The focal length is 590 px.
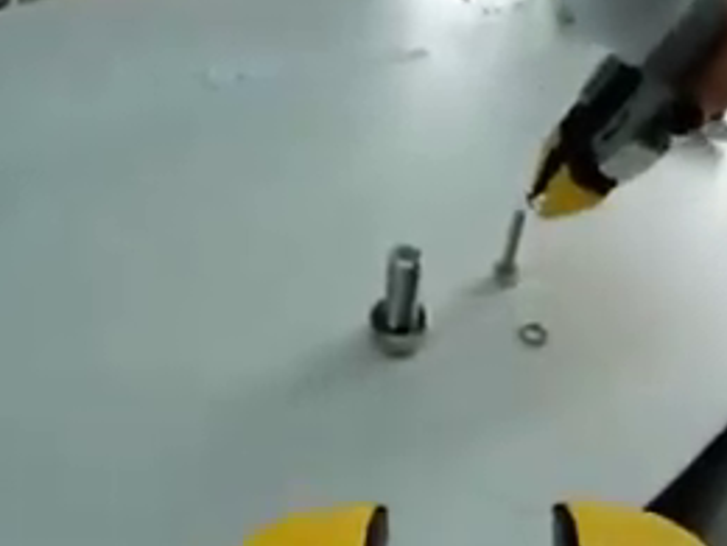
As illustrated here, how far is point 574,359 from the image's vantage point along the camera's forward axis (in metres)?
0.363

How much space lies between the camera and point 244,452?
30.8cm

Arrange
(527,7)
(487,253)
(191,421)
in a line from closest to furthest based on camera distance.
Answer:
1. (191,421)
2. (487,253)
3. (527,7)

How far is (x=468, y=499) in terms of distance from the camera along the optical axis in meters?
0.290

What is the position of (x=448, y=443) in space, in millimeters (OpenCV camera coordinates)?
(45, 95, 316)

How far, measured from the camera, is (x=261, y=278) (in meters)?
0.409

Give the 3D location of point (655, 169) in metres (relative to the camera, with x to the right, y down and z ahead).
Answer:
(0.302, -0.107, 0.556)

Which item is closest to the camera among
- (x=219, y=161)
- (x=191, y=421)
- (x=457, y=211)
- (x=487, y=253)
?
(x=191, y=421)

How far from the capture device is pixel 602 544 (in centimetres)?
9.0

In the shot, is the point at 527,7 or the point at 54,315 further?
the point at 527,7

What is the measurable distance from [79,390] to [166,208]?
0.184m

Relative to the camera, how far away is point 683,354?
36.7 cm

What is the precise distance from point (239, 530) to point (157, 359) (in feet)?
0.406

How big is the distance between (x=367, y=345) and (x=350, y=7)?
71.3 cm

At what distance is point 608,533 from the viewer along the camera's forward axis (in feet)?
0.305

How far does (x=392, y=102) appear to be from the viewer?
0.630 metres

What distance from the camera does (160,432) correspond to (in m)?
0.313

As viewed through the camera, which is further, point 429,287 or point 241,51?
point 241,51

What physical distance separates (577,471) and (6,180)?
531 mm

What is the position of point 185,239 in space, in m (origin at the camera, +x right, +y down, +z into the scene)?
(-0.136, -0.024, 0.436)

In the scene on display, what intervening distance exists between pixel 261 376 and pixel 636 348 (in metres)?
0.246

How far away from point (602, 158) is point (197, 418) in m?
0.269

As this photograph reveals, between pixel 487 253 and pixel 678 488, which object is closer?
pixel 678 488
